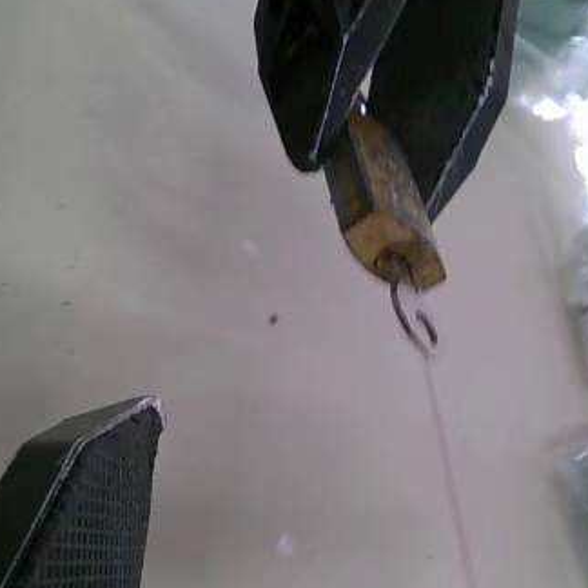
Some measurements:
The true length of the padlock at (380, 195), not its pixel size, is 0.03 m.
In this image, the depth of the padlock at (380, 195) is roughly 0.11 m.
